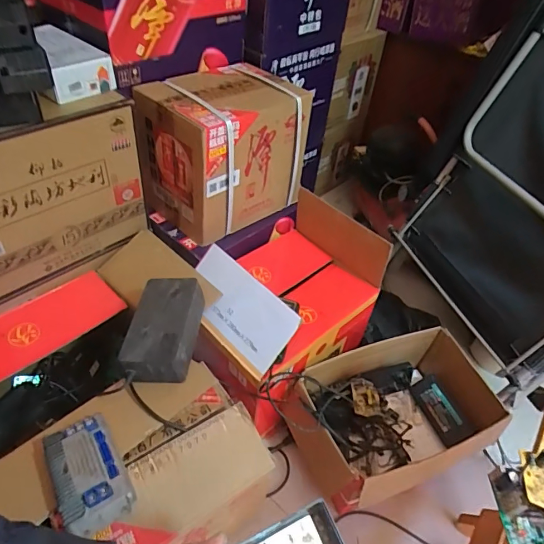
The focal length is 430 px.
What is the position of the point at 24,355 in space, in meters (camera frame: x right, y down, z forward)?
(-0.464, 0.157, 0.809)

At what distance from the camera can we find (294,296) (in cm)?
99.2

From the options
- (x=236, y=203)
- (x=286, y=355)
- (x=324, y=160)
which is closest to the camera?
(x=286, y=355)

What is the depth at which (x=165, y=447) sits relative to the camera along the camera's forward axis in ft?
2.160

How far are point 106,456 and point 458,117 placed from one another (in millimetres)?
1024

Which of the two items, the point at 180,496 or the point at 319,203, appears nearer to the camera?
the point at 180,496

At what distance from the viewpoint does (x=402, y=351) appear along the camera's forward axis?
3.440 feet

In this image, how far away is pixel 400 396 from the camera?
107.4cm

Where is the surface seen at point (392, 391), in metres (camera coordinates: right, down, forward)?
(0.305, 0.302, 1.090)

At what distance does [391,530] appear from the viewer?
89.8 centimetres

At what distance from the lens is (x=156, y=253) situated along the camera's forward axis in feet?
3.085

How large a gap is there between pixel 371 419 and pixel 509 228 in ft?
1.703

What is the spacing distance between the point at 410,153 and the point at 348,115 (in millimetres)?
269

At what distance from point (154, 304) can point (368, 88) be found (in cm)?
115.8

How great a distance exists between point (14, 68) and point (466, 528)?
3.765 feet

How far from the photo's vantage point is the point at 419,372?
1.112 m

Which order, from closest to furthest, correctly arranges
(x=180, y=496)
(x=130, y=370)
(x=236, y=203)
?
(x=180, y=496), (x=130, y=370), (x=236, y=203)

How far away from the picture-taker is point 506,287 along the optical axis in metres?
0.966

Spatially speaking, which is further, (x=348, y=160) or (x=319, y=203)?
(x=348, y=160)

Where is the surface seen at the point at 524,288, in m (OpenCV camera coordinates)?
(0.539, 0.035, 0.923)

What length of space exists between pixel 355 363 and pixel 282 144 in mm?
523

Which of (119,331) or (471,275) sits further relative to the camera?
(471,275)

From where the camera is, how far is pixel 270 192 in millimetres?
1029
